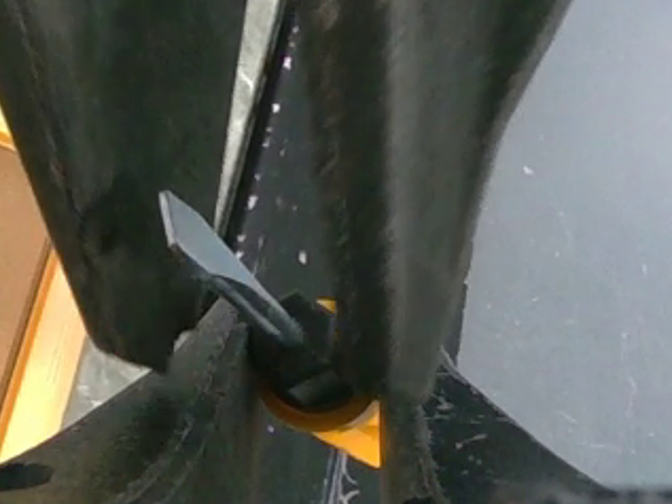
**Question:** Compute the depth of the point at (492, 358) in camera coordinates. [inches] Leave out the unit.
**Answer:** 16.1

**Question:** Compute the depth of the point at (56, 316) in camera coordinates. [inches] Leave out the unit.
**Answer:** 10.9

**Question:** Compute the depth of the point at (187, 293) in camera coordinates. [inches] Leave out the unit.
**Answer:** 4.0

**Question:** Compute the depth of the point at (249, 312) in camera coordinates. [inches] Leave out the unit.
**Answer:** 4.6

**Question:** Compute the depth of the point at (189, 486) in camera coordinates. [inches] Leave out the unit.
**Answer:** 3.0

**Question:** Compute the depth of the point at (382, 168) in camera coordinates. [inches] Leave out the unit.
**Answer:** 2.8

**Question:** In three-dimensional space, how far apart are the point at (435, 428) and the point at (249, 312)? [inches] Leave out the unit.
**Answer:** 1.3

